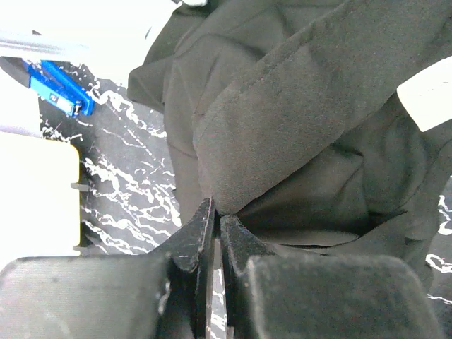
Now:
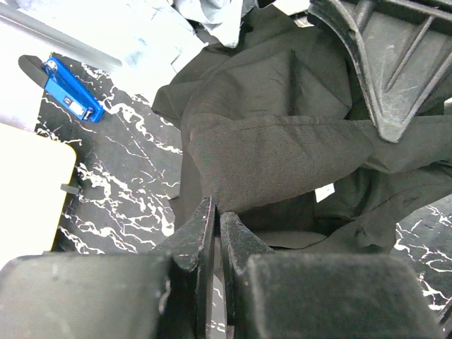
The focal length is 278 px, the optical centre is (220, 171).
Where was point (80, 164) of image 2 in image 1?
[86, 160]
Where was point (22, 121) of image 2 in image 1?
[26, 122]
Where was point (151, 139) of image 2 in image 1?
[144, 127]
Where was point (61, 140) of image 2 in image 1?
[65, 137]
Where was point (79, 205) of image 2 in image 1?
[95, 200]
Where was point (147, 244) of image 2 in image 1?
[162, 234]
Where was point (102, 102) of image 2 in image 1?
[90, 92]
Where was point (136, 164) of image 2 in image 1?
[136, 154]
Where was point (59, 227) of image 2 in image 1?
[83, 221]
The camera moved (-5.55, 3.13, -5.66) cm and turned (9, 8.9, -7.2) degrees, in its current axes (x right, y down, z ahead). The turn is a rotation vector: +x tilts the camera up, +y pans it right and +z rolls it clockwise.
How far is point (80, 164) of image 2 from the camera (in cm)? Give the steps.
In image 1: (86, 160)
Lens distortion: small
Without the rotation = (86, 160) rotated by (-9, -8.9, 7.2) degrees = (28, 184)
Disparity in x = 28 - 80 = -52 px
Pixels from centre = 28 - 220 = -192 px
Depth = (focal length · move right - pixels from centre · move ahead) / disparity = (278 · (-5.55) - (-192) · (-5.66)) / (-52) = (-1542.9 - 1086.72) / (-52) = -2629.62 / (-52) = 50.6 cm
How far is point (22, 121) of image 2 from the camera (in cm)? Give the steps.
In image 1: (26, 122)
Lens distortion: small
Without the rotation = (26, 122) rotated by (-9, -8.9, 7.2) degrees = (-34, 133)
Disparity in x = -34 - 22 = -56 px
Pixels from centre = -34 - 220 = -254 px
Depth = (focal length · move right - pixels from centre · move ahead) / disparity = (278 · (-5.55) - (-254) · (-5.66)) / (-56) = (-1542.9 - 1437.64) / (-56) = -2980.54 / (-56) = 53.2 cm
